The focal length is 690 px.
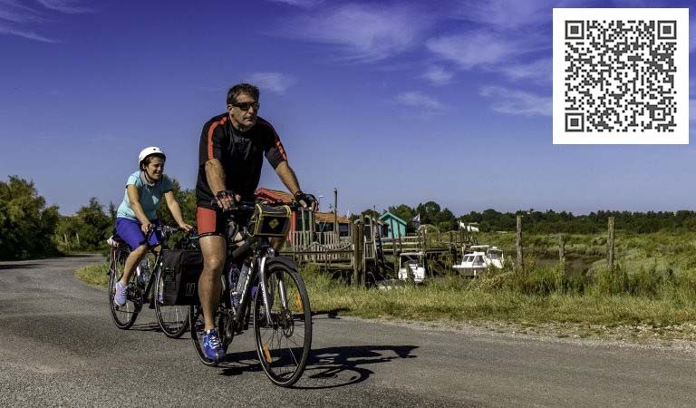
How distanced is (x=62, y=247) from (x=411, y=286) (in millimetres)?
52793

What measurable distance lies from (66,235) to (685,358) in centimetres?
6569

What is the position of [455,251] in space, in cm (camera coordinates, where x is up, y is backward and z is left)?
(-305, -4441, -688)

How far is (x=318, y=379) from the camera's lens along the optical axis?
4.86 m

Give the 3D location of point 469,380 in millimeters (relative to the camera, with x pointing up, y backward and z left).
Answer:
(-1228, -4828, -849)

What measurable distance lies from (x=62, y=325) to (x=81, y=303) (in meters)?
2.71

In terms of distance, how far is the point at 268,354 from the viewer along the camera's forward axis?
4723 millimetres

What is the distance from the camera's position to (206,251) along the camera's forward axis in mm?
5125

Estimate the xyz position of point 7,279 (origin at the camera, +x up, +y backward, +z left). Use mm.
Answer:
(-1831, -16766, 8234)

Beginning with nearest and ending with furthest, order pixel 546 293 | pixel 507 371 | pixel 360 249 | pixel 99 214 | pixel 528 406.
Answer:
1. pixel 528 406
2. pixel 507 371
3. pixel 546 293
4. pixel 360 249
5. pixel 99 214

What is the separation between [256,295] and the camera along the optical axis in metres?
4.84

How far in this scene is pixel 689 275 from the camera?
1288 centimetres

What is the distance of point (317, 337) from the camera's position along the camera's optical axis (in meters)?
6.85

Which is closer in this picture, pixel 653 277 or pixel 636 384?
pixel 636 384

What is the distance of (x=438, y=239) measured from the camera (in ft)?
157

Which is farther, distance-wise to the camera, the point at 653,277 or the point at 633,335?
the point at 653,277

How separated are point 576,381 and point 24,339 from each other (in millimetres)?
5170

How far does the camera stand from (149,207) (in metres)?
7.73

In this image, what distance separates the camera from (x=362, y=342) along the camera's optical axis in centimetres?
656

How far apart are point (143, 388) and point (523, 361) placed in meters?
2.95

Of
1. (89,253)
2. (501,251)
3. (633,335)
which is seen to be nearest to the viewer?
(633,335)

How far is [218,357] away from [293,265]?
1.04 m
